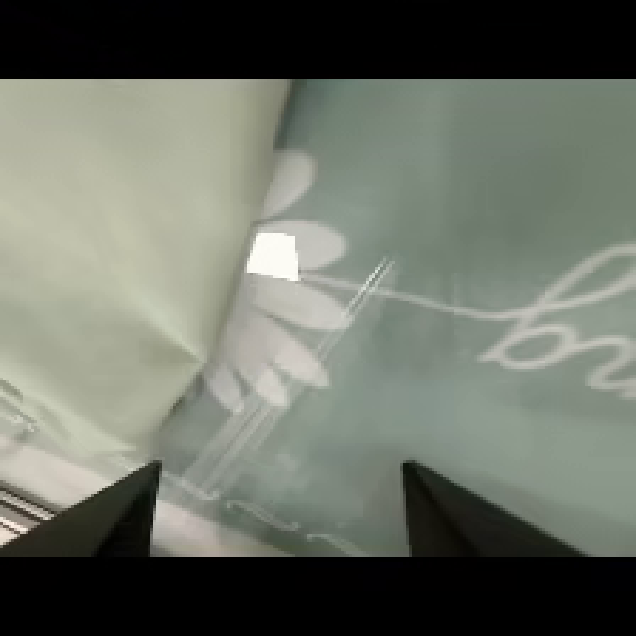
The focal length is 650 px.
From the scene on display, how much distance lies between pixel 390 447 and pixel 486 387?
4.6 centimetres

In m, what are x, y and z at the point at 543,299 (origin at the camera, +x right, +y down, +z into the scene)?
(0.061, -0.012, 0.148)

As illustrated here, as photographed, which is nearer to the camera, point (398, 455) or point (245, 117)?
point (245, 117)

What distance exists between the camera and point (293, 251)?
0.175 m

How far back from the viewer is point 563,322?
0.488ft

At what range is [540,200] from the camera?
5.24 inches

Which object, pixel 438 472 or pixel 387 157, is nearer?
pixel 387 157

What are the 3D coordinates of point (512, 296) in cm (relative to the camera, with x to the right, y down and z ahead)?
(5.5, -1.3, 15.1)

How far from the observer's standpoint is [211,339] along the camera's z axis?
0.216 meters

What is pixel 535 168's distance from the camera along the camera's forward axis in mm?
130

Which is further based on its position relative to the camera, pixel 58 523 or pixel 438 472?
pixel 438 472

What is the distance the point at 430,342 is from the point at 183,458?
148 millimetres

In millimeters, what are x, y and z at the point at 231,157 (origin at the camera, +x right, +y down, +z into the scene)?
(-11, -49, 161)

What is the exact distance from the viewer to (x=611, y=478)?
0.172 meters

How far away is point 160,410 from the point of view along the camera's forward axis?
10.31 inches

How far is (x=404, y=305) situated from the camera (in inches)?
6.63

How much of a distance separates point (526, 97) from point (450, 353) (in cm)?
6.9

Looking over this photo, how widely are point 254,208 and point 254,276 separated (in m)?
0.024

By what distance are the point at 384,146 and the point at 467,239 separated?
0.092 ft

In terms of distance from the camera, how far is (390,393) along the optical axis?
0.632 feet

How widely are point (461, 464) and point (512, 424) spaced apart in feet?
0.087
